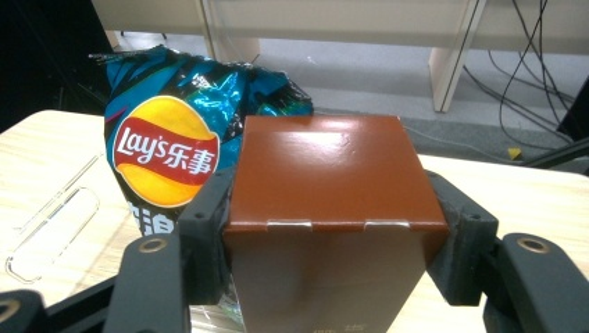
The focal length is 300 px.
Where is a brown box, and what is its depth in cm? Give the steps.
Position in the image: (336, 231)
Endpoints: (229, 224), (445, 224)
Apparent span = 445 - 229 = 216 px
Physical span ≈ 5.3 cm
Depth = focal length * physical span / apparent span = 300 * 5.3 / 216 = 7.4 cm
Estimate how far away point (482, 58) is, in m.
1.88
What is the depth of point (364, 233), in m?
0.07
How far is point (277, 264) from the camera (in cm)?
8.0
